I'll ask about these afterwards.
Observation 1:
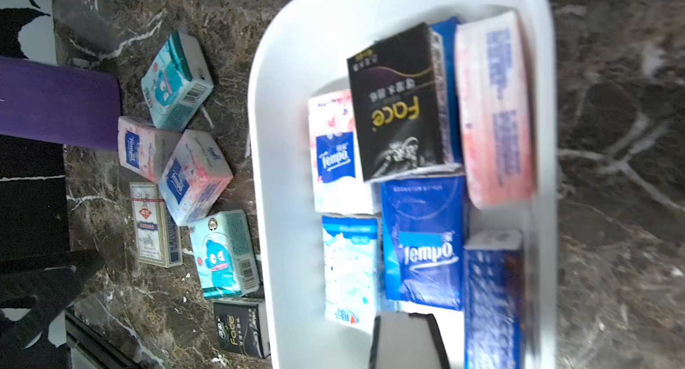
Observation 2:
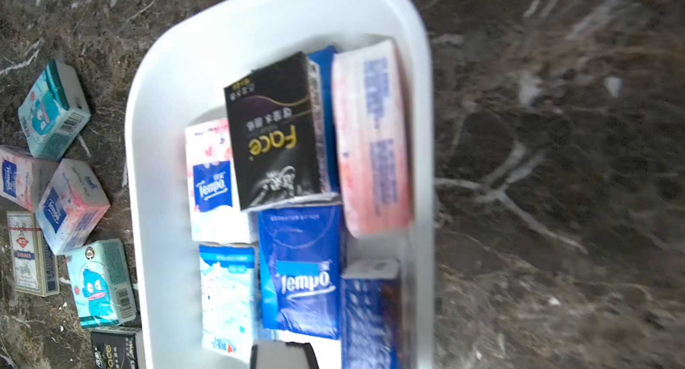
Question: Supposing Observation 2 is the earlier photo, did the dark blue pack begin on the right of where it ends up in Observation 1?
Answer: No

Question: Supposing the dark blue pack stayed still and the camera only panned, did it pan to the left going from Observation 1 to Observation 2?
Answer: No

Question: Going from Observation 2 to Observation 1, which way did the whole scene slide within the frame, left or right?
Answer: Right

